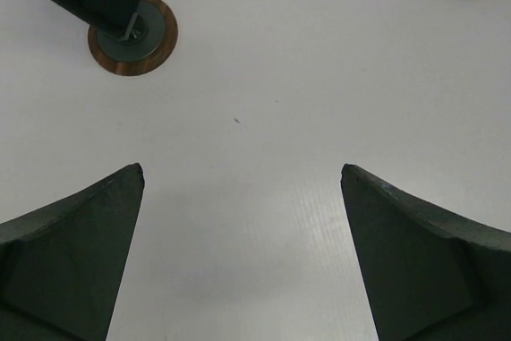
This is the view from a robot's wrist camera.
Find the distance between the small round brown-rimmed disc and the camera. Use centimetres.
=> 35.1
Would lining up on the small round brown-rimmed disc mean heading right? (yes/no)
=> No
